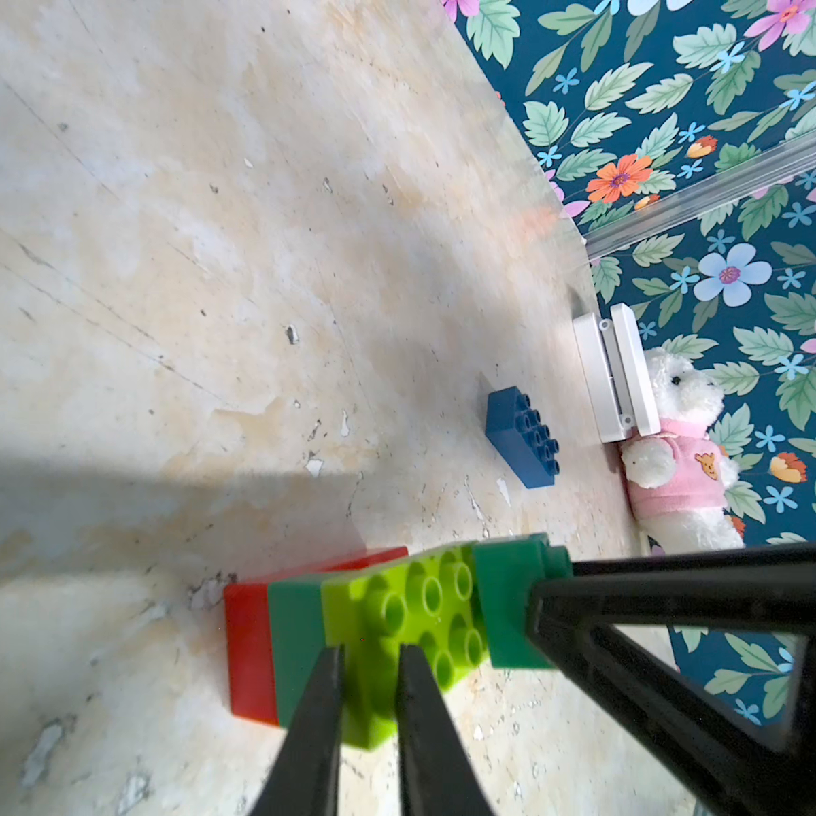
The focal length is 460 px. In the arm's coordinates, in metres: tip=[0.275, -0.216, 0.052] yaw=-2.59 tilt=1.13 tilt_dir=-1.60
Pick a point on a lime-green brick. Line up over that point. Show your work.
Lime-green brick: pixel (423, 608)
Going straight down, the gripper lands at: (374, 668)
Offset right in the image: about 0.005 m
Offset up in the image: about 0.011 m
Image right, in the arm's axes = (cos(yaw), sin(yaw)) = (cos(-2.59), sin(-2.59)) = (-0.852, -0.524)
Image up, in the arm's axes = (-sin(yaw), cos(yaw)) = (0.524, -0.852)
Move = offset right * image right + offset up * image up = 0.005 * (-0.852, -0.524) + 0.011 * (0.524, -0.852) = (0.002, -0.012) m
Goal = tip + move = (0.275, -0.216) + (0.002, -0.012) = (0.277, -0.228) m
Distance to move = sqrt(0.002^2 + (-0.012)^2) = 0.012 m
Already lined up (within 0.02 m)? 0.012 < 0.02, so yes
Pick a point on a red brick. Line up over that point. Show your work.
Red brick: pixel (251, 651)
Going straight down, the gripper lands at: (374, 668)
Offset right in the image: about -0.009 m
Offset up in the image: about 0.002 m
Image right, in the arm's axes = (cos(yaw), sin(yaw)) = (cos(-2.59), sin(-2.59)) = (-0.852, -0.524)
Image up, in the arm's axes = (-sin(yaw), cos(yaw)) = (0.524, -0.852)
Move = offset right * image right + offset up * image up = -0.009 * (-0.852, -0.524) + 0.002 * (0.524, -0.852) = (0.009, 0.003) m
Goal = tip + move = (0.275, -0.216) + (0.009, 0.003) = (0.284, -0.213) m
Distance to move = sqrt(0.009^2 + 0.003^2) = 0.009 m
Already lined up (within 0.02 m)? 0.009 < 0.02, so yes
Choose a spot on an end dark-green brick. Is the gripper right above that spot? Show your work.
End dark-green brick: pixel (504, 608)
Going straight down, the gripper lands at: (374, 668)
Offset right in the image: about 0.036 m
Offset up in the image: about 0.011 m
Image right, in the arm's axes = (cos(yaw), sin(yaw)) = (cos(-2.59), sin(-2.59)) = (-0.852, -0.524)
Image up, in the arm's axes = (-sin(yaw), cos(yaw)) = (0.524, -0.852)
Move = offset right * image right + offset up * image up = 0.036 * (-0.852, -0.524) + 0.011 * (0.524, -0.852) = (-0.025, -0.028) m
Goal = tip + move = (0.275, -0.216) + (-0.025, -0.028) = (0.250, -0.244) m
Distance to move = sqrt((-0.025)^2 + (-0.028)^2) = 0.038 m
Lined up (within 0.02 m)? 0.038 >= 0.02, so no
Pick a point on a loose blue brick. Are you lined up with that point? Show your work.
Loose blue brick: pixel (519, 437)
Going straight down, the gripper lands at: (374, 668)
Offset right in the image: about 0.155 m
Offset up in the image: about 0.095 m
Image right, in the arm's axes = (cos(yaw), sin(yaw)) = (cos(-2.59), sin(-2.59)) = (-0.852, -0.524)
Image up, in the arm's axes = (-sin(yaw), cos(yaw)) = (0.524, -0.852)
Move = offset right * image right + offset up * image up = 0.155 * (-0.852, -0.524) + 0.095 * (0.524, -0.852) = (-0.082, -0.162) m
Goal = tip + move = (0.275, -0.216) + (-0.082, -0.162) = (0.193, -0.378) m
Distance to move = sqrt((-0.082)^2 + (-0.162)^2) = 0.182 m
Lined up (within 0.02 m)? 0.182 >= 0.02, so no
